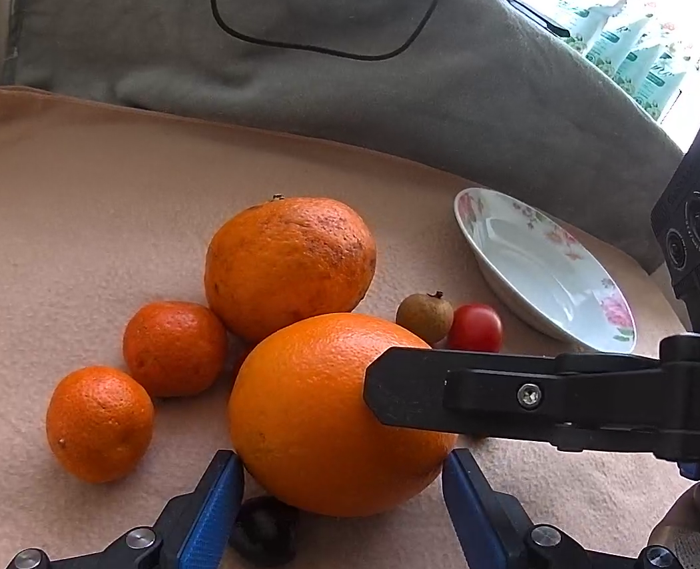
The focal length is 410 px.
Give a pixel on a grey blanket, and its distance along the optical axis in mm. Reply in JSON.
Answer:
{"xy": [285, 28], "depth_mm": 260}

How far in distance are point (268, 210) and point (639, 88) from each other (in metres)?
0.684

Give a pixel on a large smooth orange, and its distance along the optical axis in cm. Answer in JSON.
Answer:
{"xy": [312, 415], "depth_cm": 9.8}

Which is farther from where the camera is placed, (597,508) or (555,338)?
(555,338)

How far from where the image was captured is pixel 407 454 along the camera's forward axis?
3.94 inches

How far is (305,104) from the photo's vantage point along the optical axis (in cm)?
29.5

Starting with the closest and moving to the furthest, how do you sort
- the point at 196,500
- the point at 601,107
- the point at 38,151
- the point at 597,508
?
the point at 196,500
the point at 597,508
the point at 38,151
the point at 601,107

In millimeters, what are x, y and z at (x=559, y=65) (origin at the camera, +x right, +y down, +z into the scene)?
(186, -206, 297)

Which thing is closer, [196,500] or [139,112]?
[196,500]

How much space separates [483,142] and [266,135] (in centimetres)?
18.6

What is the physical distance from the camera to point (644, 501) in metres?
0.178

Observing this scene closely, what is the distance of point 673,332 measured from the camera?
15.83 inches

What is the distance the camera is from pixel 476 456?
16.8 centimetres

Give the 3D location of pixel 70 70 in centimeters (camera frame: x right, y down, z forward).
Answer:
(-22.7, -19.0, 24.8)

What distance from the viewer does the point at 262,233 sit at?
14.2 cm

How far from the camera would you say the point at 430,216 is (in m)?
0.323

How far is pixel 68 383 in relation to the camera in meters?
0.098

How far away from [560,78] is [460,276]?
0.728 ft

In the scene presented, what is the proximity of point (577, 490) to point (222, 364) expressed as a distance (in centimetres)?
18.6
